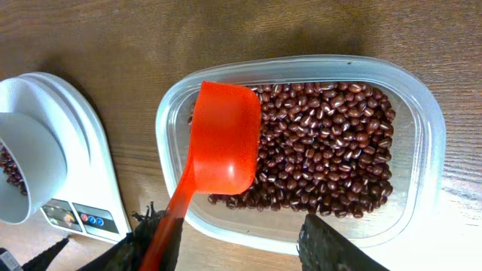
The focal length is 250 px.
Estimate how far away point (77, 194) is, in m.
0.299
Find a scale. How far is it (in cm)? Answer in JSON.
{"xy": [84, 211], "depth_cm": 31.4}
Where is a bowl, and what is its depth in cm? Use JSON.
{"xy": [28, 142], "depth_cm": 22.8}
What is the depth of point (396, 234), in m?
0.133
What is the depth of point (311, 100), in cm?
15.3
